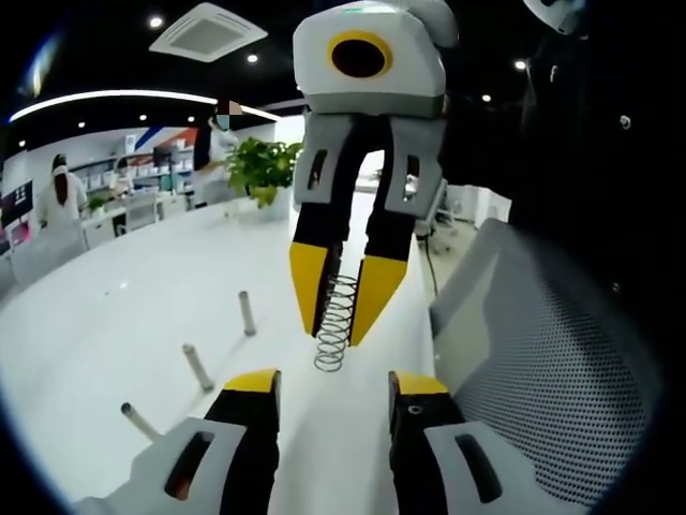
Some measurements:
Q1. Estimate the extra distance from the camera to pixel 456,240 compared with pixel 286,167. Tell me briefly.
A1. By about 2.825 m.

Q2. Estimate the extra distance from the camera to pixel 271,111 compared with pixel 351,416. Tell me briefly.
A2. By about 3.971 m.

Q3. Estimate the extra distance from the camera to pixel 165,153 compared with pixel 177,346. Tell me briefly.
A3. By about 2.359 m.

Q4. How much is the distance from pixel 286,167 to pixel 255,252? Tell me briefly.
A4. Around 0.376 m, point to point.

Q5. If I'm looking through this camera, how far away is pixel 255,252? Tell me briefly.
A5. Roughly 0.518 m.

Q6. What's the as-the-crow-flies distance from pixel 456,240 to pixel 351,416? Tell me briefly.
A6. Straight line: 3.966 m.

